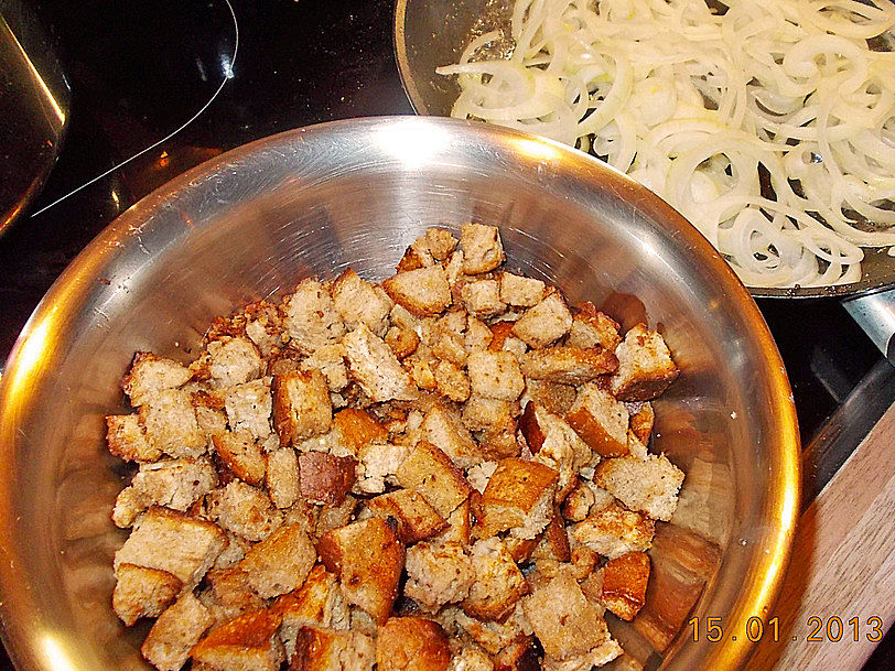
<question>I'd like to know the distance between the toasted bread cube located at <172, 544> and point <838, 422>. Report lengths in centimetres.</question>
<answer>roughly 24.8 cm</answer>
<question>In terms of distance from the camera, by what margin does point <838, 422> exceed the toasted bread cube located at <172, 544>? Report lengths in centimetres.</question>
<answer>roughly 9.5 cm</answer>
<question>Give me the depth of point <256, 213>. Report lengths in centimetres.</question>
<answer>roughly 36.4 cm</answer>
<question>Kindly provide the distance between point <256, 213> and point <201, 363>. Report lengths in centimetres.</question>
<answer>roughly 5.4 cm</answer>
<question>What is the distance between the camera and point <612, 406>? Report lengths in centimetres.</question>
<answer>roughly 36.7 cm</answer>
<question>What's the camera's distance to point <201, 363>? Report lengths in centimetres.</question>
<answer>roughly 36.1 cm</answer>
